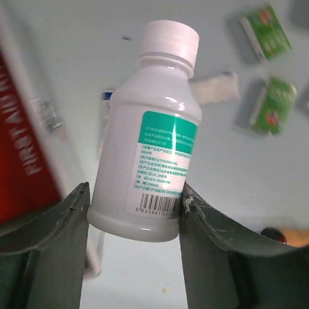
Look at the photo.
From where the picture was taken, the surface at (88, 102) is about 12.3 in away.
The white bottle at (147, 135) appears at a camera distance of 4.6 in.
In the real scene, the surface at (1, 194) and the white bottle at (147, 135) are separated by 8.6 in, point to point.
